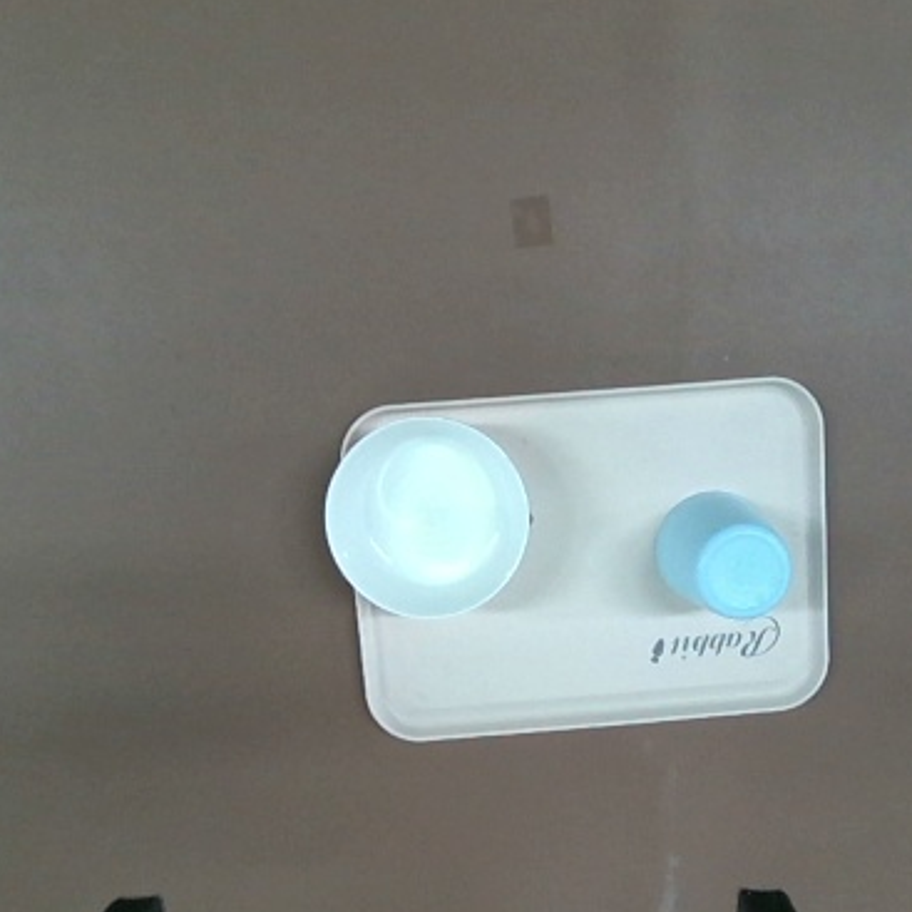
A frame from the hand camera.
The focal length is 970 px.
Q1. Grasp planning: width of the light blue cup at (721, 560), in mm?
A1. 64

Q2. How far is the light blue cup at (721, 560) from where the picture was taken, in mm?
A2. 540

